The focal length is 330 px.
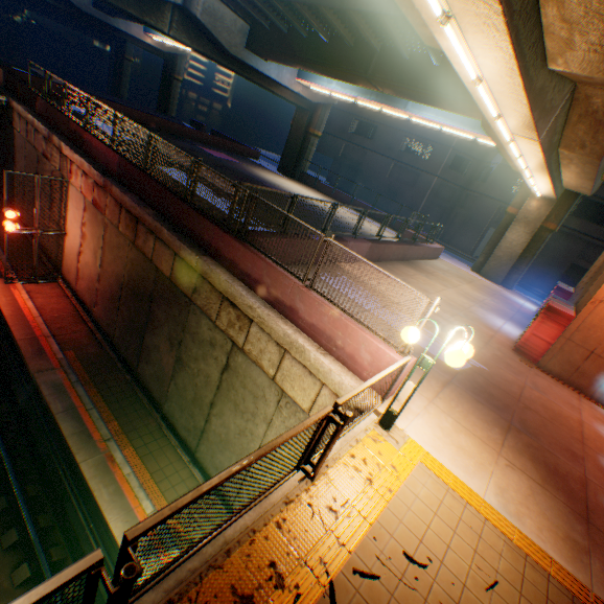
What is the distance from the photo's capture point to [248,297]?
316 inches

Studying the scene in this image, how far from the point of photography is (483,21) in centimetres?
508

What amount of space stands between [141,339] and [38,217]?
7828mm

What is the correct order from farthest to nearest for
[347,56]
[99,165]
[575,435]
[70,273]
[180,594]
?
[347,56]
[70,273]
[99,165]
[575,435]
[180,594]

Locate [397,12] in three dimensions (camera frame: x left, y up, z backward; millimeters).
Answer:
(-3768, 11419, -13187)

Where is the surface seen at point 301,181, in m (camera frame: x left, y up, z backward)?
(0.05, 12.27, -34.07)

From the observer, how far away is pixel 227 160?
28410 millimetres

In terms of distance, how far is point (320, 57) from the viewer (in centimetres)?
1943

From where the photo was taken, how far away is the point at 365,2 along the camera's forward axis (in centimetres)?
1395

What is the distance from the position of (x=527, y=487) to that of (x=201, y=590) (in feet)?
18.5

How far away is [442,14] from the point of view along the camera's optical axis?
5.20 meters

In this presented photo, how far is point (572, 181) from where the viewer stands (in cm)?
1676

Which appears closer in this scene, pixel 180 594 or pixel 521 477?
pixel 180 594

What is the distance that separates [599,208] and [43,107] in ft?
131

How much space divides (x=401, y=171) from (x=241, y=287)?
118 feet

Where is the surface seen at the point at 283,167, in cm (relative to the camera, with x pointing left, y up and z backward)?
(188, 1382, -3450)

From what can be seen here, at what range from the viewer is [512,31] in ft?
16.9

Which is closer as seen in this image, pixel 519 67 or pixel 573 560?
pixel 573 560

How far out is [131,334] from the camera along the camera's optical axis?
493 inches

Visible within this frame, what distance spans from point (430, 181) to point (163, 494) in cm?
3730

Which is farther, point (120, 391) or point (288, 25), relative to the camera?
point (288, 25)

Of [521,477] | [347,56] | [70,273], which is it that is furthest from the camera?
[347,56]

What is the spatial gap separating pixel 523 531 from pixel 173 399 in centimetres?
973
